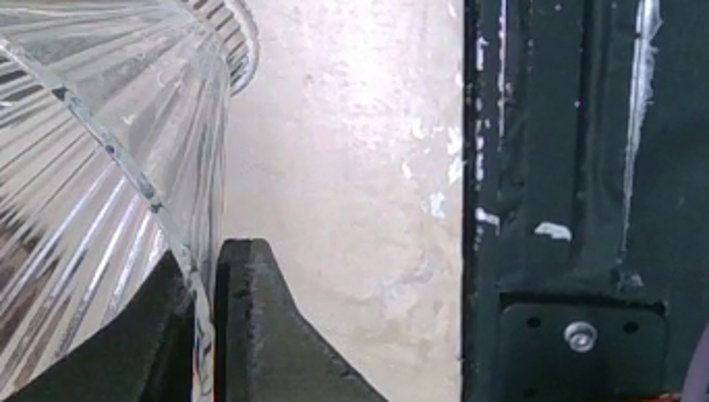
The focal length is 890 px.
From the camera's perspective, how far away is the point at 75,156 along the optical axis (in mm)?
179

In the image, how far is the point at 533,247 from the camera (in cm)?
39.7

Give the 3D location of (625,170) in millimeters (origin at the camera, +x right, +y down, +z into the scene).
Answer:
(108, -13, 371)

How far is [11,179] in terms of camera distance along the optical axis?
6.92 inches

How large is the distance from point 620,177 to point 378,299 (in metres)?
0.124

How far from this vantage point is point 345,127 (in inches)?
15.01

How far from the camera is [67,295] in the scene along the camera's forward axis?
0.177 metres

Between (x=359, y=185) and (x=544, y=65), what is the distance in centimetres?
9.5

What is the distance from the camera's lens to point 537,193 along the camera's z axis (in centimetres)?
38.3

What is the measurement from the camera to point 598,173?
0.374 metres

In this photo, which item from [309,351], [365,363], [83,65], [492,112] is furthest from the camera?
[365,363]

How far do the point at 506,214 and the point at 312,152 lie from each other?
88 mm

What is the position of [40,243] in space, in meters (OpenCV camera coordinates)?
(-0.064, 0.009, 0.178)

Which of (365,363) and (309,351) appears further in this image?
(365,363)

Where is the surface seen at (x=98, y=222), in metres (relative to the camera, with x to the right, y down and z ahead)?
(-0.052, 0.004, 0.178)

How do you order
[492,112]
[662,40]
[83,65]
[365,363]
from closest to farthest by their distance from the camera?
[83,65], [662,40], [492,112], [365,363]

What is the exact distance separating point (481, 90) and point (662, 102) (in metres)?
0.068

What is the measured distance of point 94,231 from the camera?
17.8 centimetres

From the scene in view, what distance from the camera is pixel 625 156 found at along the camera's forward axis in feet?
1.208

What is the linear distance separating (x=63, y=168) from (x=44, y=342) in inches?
1.37

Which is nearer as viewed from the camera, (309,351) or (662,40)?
(309,351)

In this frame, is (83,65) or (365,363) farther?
(365,363)

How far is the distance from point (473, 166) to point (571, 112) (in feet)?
0.152
